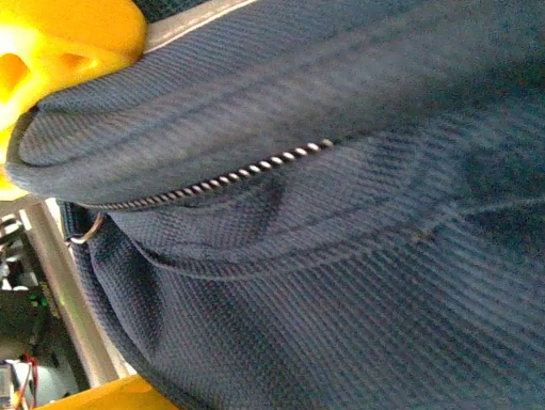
d(the surface at (x=10, y=147), the bag at (x=358, y=245)): 7.3 centimeters
farther of the surface at (x=337, y=380) and the surface at (x=98, y=349): The surface at (x=98, y=349)
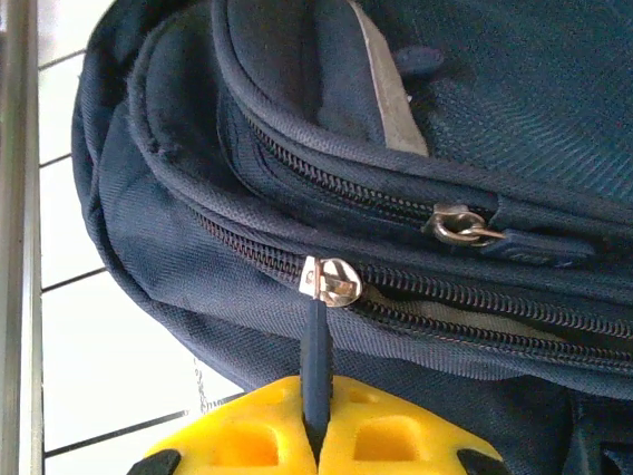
d(the surface at (x=223, y=272), the surface at (x=15, y=86)): 35.9 centimeters
farther of the silver zipper slider at (x=330, y=279) and the surface at (x=273, y=308): The surface at (x=273, y=308)
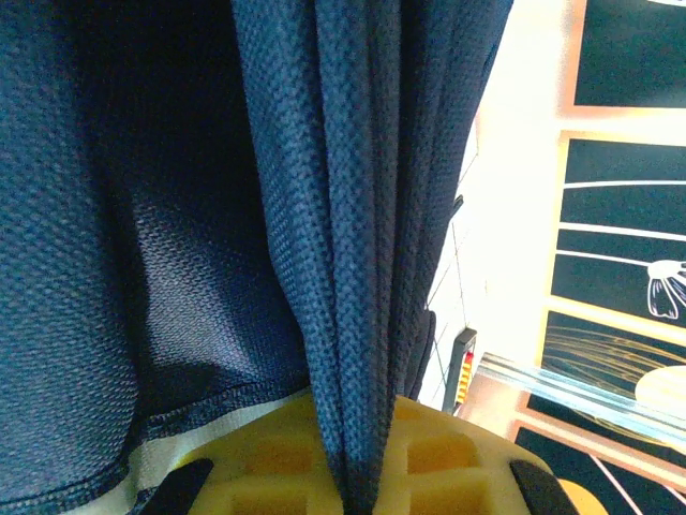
d(the surface at (x=506, y=422), the surface at (x=554, y=349)): 18.5 centimeters
farther of the surface at (x=554, y=349) and the surface at (x=476, y=123): The surface at (x=554, y=349)
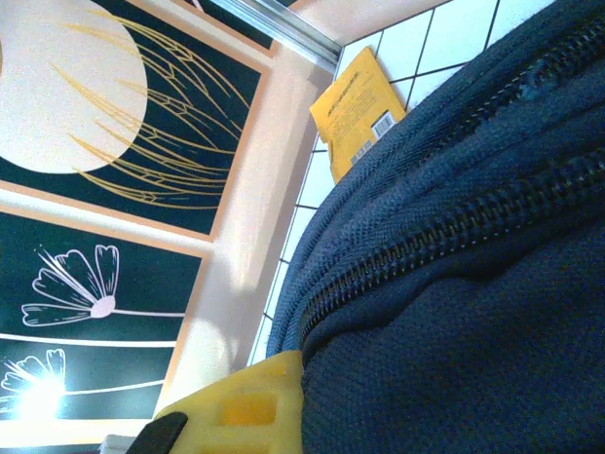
d(the navy fabric at (x=458, y=343), the bag at (x=359, y=110)): 55.9 centimeters
farther of the bag at (x=359, y=110) and the surface at (x=479, y=245): The bag at (x=359, y=110)
